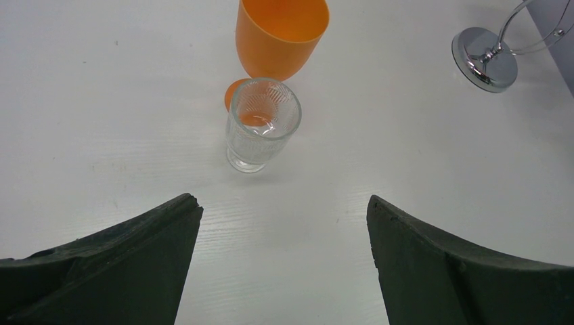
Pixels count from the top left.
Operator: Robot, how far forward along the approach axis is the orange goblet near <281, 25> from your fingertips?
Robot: 22.3 centimeters
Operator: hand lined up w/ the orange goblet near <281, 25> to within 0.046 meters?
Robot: Yes
